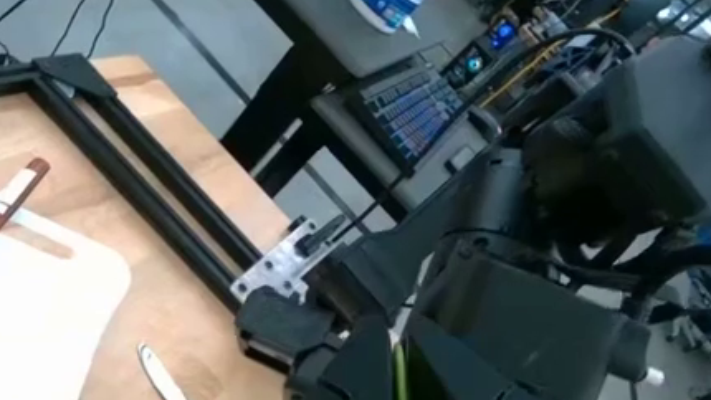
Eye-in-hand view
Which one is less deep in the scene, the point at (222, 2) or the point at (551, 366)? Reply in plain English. Going with the point at (551, 366).
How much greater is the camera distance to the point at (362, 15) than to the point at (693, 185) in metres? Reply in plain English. I'd say 0.741 metres.
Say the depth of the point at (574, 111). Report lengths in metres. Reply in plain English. About 0.193 metres.
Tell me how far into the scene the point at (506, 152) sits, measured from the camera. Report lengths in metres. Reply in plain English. Somewhere near 0.251 metres.
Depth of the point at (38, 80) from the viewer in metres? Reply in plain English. It's about 0.527 metres away.
